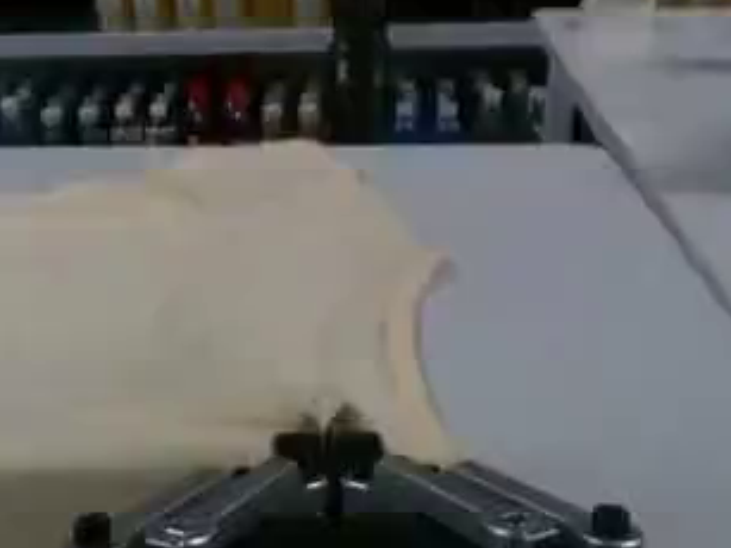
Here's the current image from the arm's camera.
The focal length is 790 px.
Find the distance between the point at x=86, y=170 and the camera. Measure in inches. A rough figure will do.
Roughly 27 inches.
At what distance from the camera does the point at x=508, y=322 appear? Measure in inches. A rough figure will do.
Estimated at 19 inches.
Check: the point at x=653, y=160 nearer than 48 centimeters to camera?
nope
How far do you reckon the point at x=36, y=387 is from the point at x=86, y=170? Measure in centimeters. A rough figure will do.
32 centimeters
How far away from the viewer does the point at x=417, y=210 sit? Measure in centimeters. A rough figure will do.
About 63 centimeters from the camera.
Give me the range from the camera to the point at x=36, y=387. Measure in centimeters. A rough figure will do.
43 centimeters.
